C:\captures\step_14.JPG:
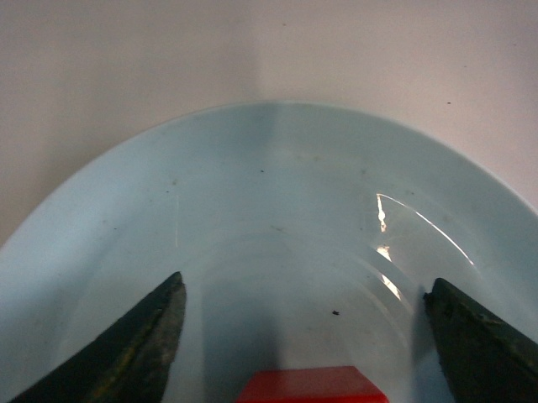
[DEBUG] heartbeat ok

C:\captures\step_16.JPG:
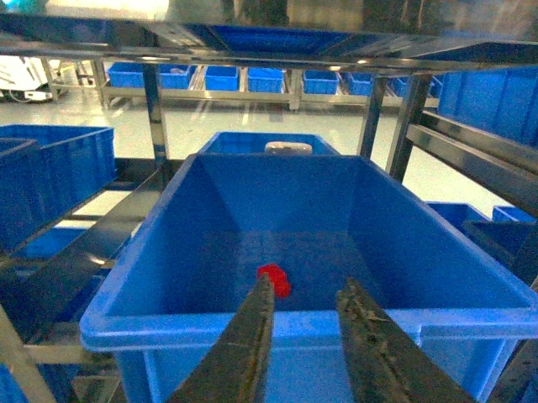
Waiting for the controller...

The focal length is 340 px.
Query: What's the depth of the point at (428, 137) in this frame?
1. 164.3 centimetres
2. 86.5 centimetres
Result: 2. 86.5 centimetres
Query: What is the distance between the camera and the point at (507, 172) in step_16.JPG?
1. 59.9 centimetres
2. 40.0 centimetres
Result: 1. 59.9 centimetres
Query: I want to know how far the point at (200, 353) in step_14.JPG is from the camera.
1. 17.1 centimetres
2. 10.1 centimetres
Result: 2. 10.1 centimetres
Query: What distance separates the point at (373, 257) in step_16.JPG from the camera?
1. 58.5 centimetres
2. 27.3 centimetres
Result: 1. 58.5 centimetres
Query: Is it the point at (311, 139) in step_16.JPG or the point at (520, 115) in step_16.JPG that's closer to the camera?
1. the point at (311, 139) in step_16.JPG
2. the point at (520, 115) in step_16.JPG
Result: 2. the point at (520, 115) in step_16.JPG
